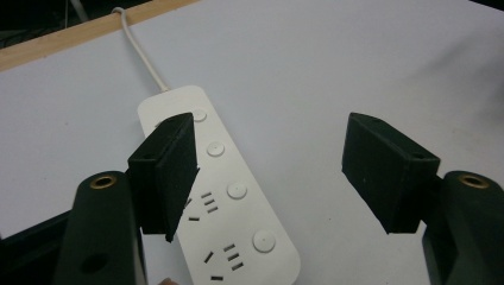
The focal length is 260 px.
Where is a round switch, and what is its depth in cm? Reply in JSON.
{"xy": [263, 240], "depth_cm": 17.3}
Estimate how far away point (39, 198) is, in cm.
22.6
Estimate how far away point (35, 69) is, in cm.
33.9
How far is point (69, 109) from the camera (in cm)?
29.2
